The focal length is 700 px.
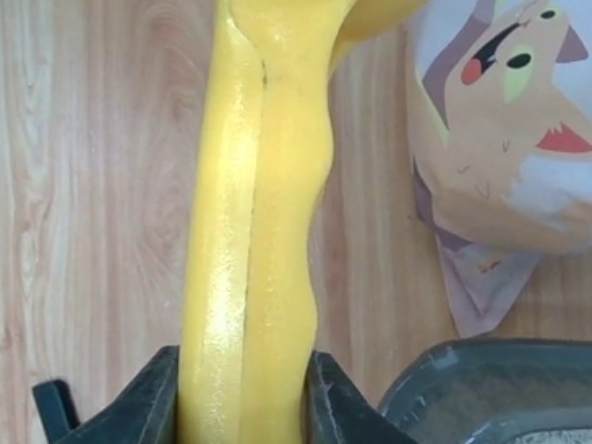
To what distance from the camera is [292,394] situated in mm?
112

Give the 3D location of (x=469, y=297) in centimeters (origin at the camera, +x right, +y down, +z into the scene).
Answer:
(10.3, 4.6, 42.5)

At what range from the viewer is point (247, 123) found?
0.118 metres

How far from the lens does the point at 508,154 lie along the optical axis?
313 mm

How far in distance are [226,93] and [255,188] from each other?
1.8 cm

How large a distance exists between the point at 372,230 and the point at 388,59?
10.5 centimetres

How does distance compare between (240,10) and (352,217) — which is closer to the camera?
(240,10)

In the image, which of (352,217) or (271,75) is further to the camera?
(352,217)

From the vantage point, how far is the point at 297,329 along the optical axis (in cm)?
11.4

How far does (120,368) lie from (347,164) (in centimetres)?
18.9

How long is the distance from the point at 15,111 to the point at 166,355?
0.345 m

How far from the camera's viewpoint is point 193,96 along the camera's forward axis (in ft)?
1.431

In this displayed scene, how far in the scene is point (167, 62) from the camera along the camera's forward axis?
17.22 inches

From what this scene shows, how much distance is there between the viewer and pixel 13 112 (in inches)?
17.02

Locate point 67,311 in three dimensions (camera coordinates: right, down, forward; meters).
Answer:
(-0.144, 0.056, 0.424)

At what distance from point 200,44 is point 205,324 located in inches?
13.90

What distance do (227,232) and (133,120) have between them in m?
0.338

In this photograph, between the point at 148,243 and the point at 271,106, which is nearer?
the point at 271,106

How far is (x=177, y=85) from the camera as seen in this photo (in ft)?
1.432

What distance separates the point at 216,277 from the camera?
0.114m

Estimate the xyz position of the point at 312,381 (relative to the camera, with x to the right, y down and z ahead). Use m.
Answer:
(0.003, 0.028, 0.119)
